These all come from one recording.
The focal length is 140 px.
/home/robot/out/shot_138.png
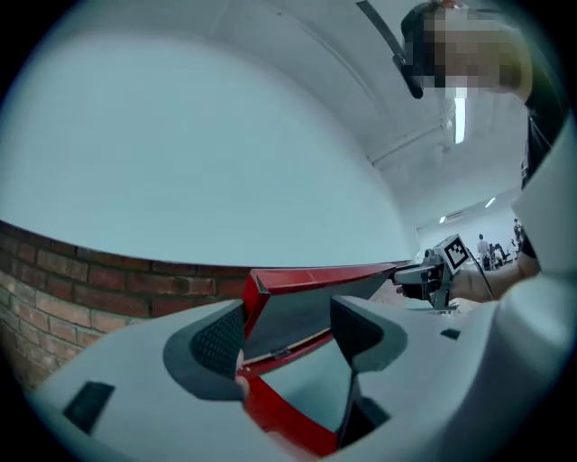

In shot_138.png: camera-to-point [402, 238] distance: 178.2 cm
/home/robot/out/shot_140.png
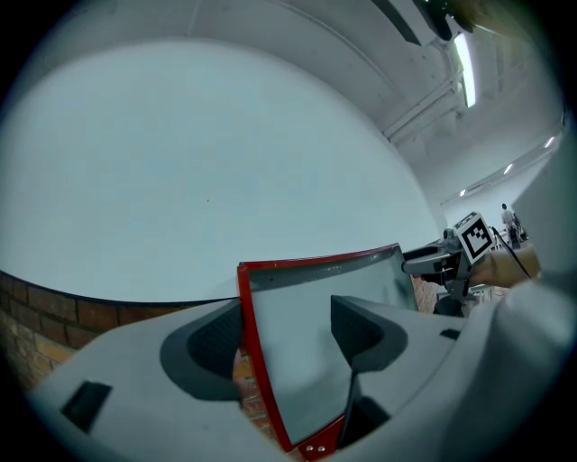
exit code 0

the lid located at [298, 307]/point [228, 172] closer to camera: the lid located at [298, 307]
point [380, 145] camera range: 81.2 cm
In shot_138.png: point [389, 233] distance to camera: 119.4 cm
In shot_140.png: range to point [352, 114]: 79.1 cm
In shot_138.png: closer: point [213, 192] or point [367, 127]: point [213, 192]
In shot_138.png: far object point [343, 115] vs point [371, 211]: point [343, 115]
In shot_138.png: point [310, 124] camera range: 74.0 cm
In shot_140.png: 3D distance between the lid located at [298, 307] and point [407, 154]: 342.4 cm
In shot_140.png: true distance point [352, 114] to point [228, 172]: 117.3 cm
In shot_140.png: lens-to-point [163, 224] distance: 11.1 cm
